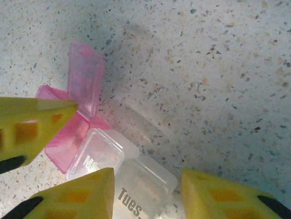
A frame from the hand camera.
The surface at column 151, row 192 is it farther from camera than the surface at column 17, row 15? No
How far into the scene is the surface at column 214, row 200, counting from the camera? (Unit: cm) 6.0
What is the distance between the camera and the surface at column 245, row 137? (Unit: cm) 9.1
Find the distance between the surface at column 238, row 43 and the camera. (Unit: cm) 9.5
